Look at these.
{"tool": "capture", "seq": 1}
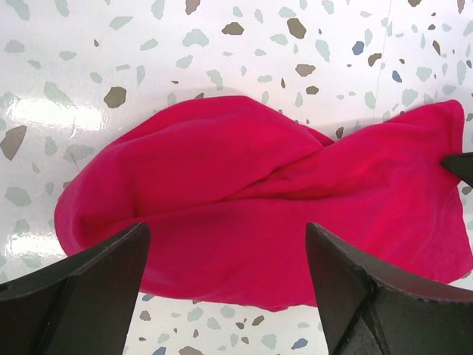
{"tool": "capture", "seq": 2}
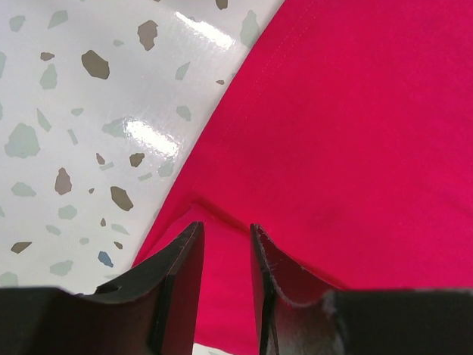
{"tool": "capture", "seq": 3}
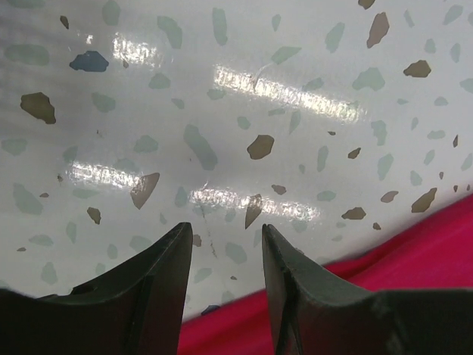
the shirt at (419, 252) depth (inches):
9.0
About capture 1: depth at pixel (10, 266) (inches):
9.0
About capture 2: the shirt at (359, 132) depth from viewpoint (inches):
7.9
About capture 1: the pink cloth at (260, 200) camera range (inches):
8.8
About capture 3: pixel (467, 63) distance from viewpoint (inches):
7.6
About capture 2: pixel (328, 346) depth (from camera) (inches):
1.4
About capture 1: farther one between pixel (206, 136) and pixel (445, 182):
pixel (445, 182)
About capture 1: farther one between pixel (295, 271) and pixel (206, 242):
pixel (295, 271)
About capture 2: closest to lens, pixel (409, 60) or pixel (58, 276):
pixel (409, 60)
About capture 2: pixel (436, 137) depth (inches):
7.9
